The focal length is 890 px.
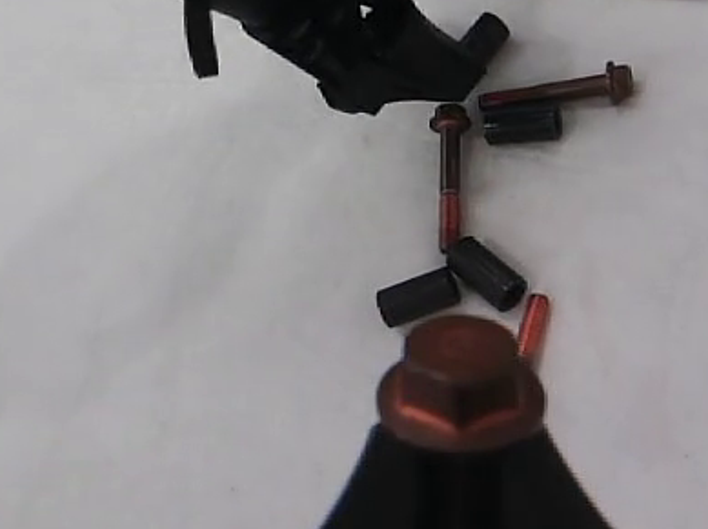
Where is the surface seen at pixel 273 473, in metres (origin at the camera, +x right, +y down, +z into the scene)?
(-0.034, 0.091, 0.407)

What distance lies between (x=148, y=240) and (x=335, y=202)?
107 mm

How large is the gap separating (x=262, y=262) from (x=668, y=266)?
7.74 inches

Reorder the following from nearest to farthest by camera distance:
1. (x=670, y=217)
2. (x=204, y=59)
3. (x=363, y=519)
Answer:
(x=363, y=519) → (x=204, y=59) → (x=670, y=217)

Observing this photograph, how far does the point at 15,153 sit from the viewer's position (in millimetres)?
555

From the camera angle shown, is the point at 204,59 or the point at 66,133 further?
the point at 66,133

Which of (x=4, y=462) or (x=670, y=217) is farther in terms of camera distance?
(x=4, y=462)

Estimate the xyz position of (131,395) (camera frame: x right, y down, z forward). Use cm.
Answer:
(-10.6, 6.3, 45.4)

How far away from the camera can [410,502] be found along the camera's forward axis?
9.5cm

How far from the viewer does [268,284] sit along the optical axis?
44.7 cm

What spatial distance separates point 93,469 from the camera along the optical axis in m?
0.446

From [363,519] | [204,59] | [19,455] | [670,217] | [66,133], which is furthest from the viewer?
[66,133]

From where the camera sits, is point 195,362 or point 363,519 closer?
point 363,519

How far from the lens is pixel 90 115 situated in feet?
1.786

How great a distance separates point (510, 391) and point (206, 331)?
36.6 cm

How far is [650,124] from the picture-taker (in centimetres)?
39.5

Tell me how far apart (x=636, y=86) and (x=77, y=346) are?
0.307m

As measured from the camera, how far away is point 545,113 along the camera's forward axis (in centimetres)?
40.1

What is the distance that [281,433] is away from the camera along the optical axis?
1.356 ft

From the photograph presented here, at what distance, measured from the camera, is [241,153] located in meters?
0.487

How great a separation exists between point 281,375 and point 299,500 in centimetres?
5.8

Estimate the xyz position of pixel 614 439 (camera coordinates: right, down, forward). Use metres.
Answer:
(0.103, 0.069, 0.351)

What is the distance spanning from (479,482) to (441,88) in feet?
1.036
